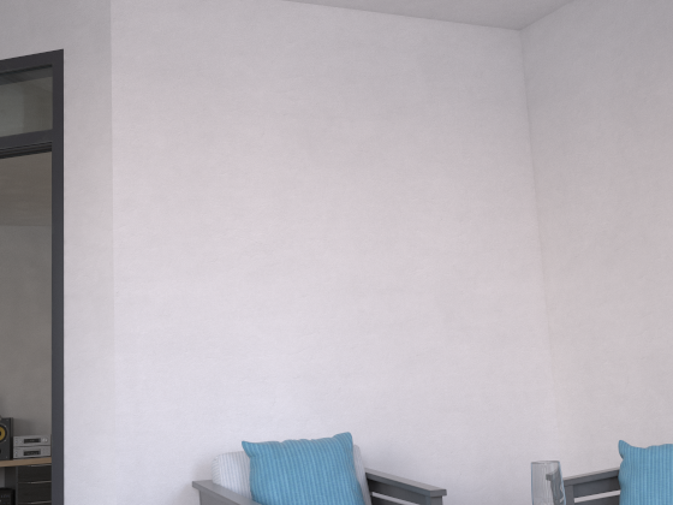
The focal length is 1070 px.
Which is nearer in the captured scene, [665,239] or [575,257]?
[665,239]

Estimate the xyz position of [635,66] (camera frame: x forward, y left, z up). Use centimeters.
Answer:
(501, -142, 88)

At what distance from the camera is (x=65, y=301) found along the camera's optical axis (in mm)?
4688

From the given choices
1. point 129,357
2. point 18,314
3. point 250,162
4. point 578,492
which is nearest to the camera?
point 578,492

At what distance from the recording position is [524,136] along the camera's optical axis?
5.73m

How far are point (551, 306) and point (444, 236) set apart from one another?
2.30 ft

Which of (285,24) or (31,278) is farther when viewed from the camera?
(31,278)

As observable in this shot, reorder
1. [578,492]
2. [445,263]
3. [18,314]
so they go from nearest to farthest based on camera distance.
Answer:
[578,492] < [445,263] < [18,314]

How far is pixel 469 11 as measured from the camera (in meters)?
5.49

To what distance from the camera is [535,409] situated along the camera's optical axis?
18.0ft

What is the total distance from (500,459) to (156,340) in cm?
185

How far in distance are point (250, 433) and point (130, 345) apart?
0.67 m

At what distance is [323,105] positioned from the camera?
5.21m

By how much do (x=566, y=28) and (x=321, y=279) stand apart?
1.85m

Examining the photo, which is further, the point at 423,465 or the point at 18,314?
the point at 18,314

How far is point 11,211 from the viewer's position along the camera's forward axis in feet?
28.2

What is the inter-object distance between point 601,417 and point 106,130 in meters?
2.72

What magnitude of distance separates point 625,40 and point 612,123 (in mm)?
404

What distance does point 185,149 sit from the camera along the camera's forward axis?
486 cm

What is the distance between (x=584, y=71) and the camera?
5.34 meters

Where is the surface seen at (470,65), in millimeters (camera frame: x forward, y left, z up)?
(5645, -717, 1000)

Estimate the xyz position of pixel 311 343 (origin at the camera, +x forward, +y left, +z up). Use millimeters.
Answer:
(4993, 114, -418)

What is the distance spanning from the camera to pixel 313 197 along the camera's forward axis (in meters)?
5.11
